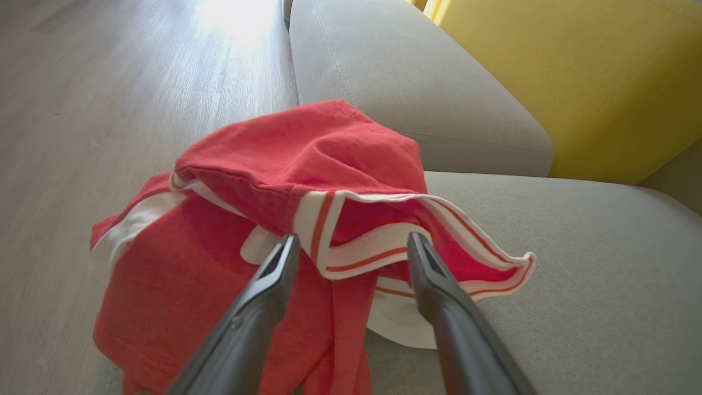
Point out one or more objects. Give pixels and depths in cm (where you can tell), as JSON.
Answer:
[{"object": "clothing", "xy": [263, 165]}, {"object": "yellow back cushion", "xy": [576, 66], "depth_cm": 62.6}]

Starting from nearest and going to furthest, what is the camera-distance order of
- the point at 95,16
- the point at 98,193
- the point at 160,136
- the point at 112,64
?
the point at 98,193
the point at 160,136
the point at 112,64
the point at 95,16

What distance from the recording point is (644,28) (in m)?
0.518

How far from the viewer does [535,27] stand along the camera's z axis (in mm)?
734

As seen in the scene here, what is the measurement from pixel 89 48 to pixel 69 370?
116.7 cm

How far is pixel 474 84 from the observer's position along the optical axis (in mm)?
709

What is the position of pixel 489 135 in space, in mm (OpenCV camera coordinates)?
(296, -129, 576)

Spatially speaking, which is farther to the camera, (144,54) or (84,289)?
(144,54)

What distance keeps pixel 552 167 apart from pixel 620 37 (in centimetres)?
29.7

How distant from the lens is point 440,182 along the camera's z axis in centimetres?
38.6

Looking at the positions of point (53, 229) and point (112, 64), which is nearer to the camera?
point (53, 229)

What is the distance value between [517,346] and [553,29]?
81.0 cm

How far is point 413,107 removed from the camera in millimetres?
533

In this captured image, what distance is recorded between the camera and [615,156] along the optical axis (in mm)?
593

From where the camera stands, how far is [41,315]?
1.500 ft

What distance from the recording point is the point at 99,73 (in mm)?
922

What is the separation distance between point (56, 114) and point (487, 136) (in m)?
1.156

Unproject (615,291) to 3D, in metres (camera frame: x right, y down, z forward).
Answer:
(0.337, 0.119, 0.336)
